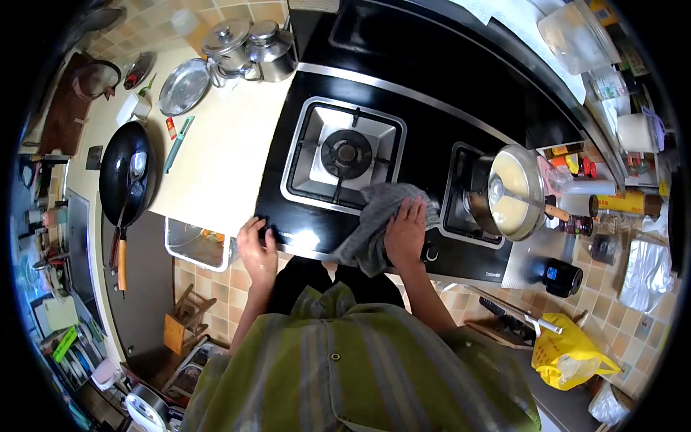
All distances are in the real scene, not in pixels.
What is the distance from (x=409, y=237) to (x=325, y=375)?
1.127ft

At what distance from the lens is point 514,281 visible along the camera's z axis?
0.635m

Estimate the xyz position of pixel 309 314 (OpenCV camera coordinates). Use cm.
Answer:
(-7.5, 18.4, 40.6)

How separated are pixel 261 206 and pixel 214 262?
26.2cm

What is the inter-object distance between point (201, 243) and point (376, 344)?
73.7 centimetres

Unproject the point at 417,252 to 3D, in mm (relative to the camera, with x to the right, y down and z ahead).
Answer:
(151, 67, 465)

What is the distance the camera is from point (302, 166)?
1.732 feet

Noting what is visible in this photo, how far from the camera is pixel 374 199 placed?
51.7 centimetres

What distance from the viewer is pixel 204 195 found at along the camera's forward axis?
20.42 inches

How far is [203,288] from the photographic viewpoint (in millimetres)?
1241

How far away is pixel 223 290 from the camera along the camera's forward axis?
129.4cm

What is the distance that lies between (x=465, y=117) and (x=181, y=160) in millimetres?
857

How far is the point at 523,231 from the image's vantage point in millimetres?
455

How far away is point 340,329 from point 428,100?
24.43 inches

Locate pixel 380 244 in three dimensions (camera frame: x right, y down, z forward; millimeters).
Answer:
(77, 55, 526)

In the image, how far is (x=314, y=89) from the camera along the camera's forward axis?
1.027 meters

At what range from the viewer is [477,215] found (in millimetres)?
484
